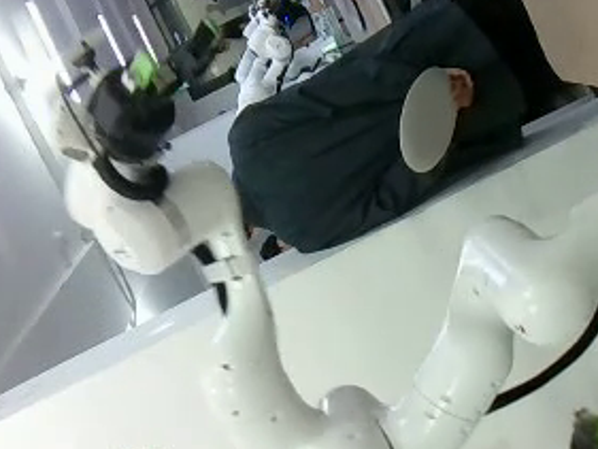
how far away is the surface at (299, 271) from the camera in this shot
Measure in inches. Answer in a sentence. The surface at (299, 271) is at a depth of 66.5in.
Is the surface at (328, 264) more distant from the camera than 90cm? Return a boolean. true
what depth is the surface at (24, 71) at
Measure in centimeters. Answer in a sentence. From where the picture was taken, the surface at (24, 71) is about 440.1cm away.
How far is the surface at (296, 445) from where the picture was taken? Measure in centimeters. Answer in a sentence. Measured from the camera, the surface at (296, 445) is 95.5cm away.
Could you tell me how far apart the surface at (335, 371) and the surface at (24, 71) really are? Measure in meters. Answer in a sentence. The Euclidean distance from the surface at (335, 371) to the surface at (24, 71) measures 3.452m.
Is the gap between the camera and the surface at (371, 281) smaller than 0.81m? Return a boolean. false
